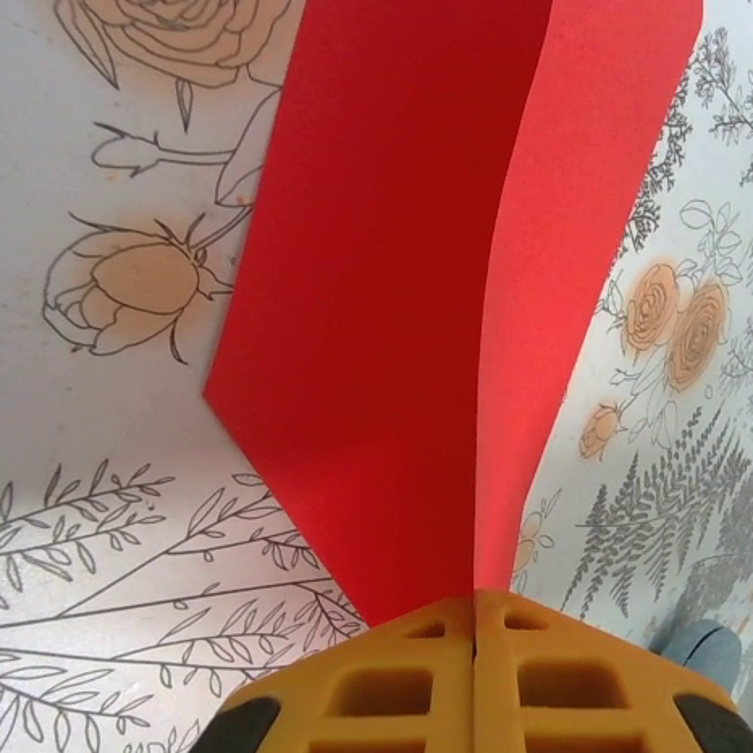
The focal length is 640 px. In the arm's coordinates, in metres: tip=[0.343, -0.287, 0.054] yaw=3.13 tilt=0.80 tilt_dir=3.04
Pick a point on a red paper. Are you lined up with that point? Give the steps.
Red paper: pixel (424, 173)
Where the gripper would land if lowered straight down: (424, 586)
Error right in the image ≈ 0.011 m
Error up in the image ≈ 0.060 m
Image right, in the arm's axes = (cos(yaw), sin(yaw)) = (cos(3.13), sin(3.13)) = (-1.000, 0.012)
Image up, in the arm's axes = (-sin(yaw), cos(yaw)) = (-0.012, -1.000)
Move = error right · image right + error up · image up = 0.011 · (-1.000, 0.012) + 0.060 · (-0.012, -1.000) = (-0.012, -0.060) m
Target = tip + move = (0.343, -0.287) + (-0.012, -0.060) = (0.331, -0.347) m
Length of the move = √((-0.012)² + (-0.060)²) = 0.061 m
Lined up (within 0.02 m)? 0.061 ≥ 0.02, so no
